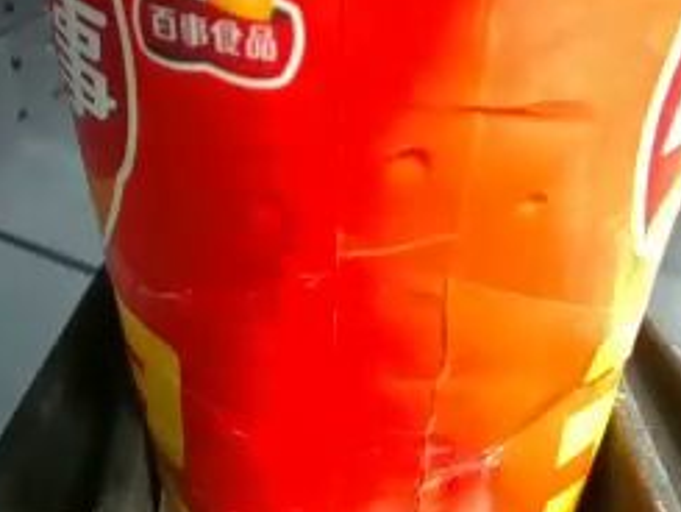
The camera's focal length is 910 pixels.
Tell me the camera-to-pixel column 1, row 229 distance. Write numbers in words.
Thirty-four centimetres
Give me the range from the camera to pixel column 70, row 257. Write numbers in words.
Thirty-four centimetres
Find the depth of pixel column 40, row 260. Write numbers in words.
Thirty-three centimetres
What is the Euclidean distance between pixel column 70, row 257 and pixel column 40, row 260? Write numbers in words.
One centimetre
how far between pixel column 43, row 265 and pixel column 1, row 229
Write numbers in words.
Three centimetres
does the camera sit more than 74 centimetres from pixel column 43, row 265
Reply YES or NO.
NO
